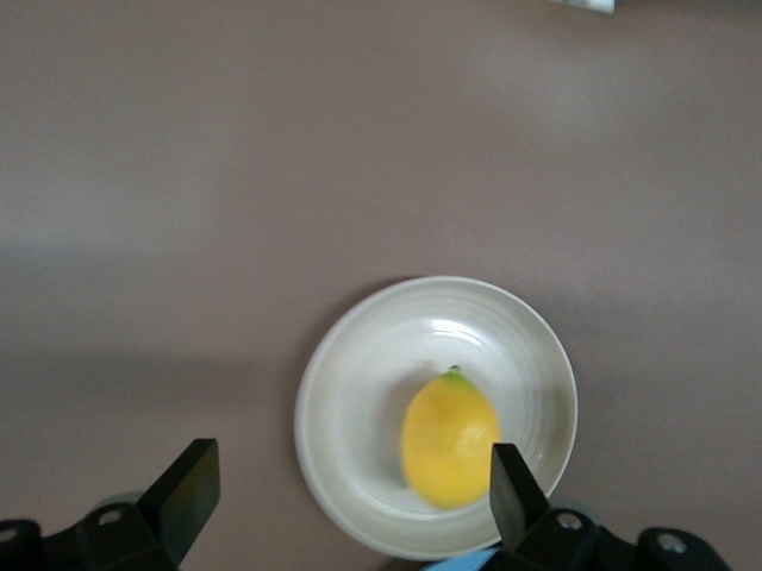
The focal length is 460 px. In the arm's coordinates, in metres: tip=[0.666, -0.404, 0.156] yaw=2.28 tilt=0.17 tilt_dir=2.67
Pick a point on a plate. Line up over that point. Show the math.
Plate: pixel (356, 381)
Where the gripper would land: (335, 377)
Error right in the picture ≈ 0.014 m
Error up in the picture ≈ -0.004 m
Picture right, in the arm's axes = (cos(yaw), sin(yaw)) = (cos(2.28), sin(2.28)) = (-0.651, 0.759)
Picture up, in the arm's axes = (-sin(yaw), cos(yaw)) = (-0.759, -0.651)
Move = error right × picture right + error up × picture up = 0.014 × (-0.651, 0.759) + (-0.004) × (-0.759, -0.651) = (-0.006, 0.013) m
New position = tip + move = (0.666, -0.404) + (-0.006, 0.013) = (0.660, -0.391) m
Length of the move = √((-0.006)² + 0.013²) = 0.014 m
Lined up to begin with (within 0.02 m)? 0.014 < 0.02, so yes
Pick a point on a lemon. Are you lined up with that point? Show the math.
Lemon: pixel (450, 439)
Where the gripper would land: (335, 377)
Error right in the picture ≈ 0.065 m
Error up in the picture ≈ -0.031 m
Picture right, in the arm's axes = (cos(yaw), sin(yaw)) = (cos(2.28), sin(2.28)) = (-0.651, 0.759)
Picture up, in the arm's axes = (-sin(yaw), cos(yaw)) = (-0.759, -0.651)
Move = error right × picture right + error up × picture up = 0.065 × (-0.651, 0.759) + (-0.031) × (-0.759, -0.651) = (-0.019, 0.070) m
New position = tip + move = (0.666, -0.404) + (-0.019, 0.070) = (0.647, -0.334) m
Length of the move = √((-0.019)² + 0.070²) = 0.073 m
Lined up (within 0.02 m)? 0.073 ≥ 0.02, so no
